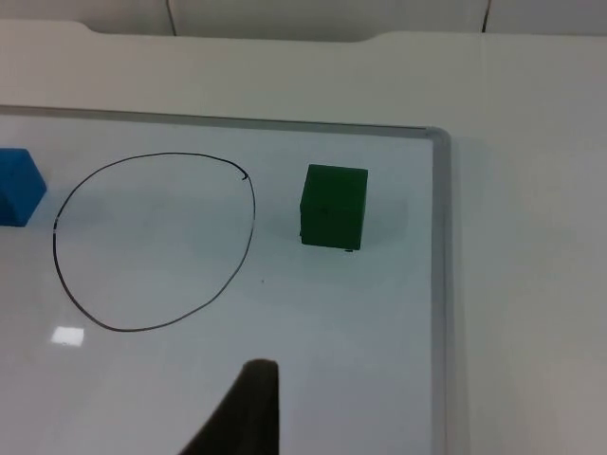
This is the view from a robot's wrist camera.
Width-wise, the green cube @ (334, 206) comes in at 5 centimetres.
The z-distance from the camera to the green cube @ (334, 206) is 44 centimetres.
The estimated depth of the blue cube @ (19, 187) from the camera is 51 centimetres.
